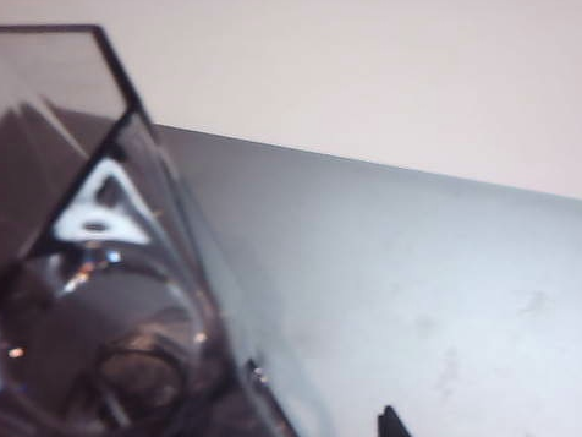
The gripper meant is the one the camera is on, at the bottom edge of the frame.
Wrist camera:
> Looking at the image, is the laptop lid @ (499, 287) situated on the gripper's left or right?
right
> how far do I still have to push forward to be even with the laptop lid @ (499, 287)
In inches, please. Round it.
~3 inches
